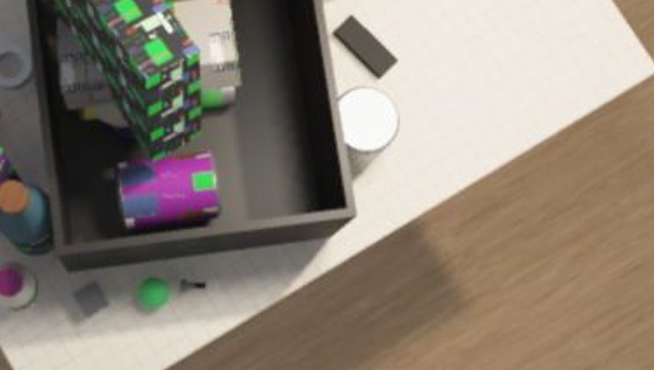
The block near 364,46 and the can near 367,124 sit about 15 centimeters from each other.
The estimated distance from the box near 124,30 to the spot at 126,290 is 37 centimeters.
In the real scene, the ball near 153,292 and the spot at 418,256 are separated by 111 centimeters, point to point.
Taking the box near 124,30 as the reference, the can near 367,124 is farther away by 22 centimeters.
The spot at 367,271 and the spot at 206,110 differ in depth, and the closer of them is the spot at 206,110.
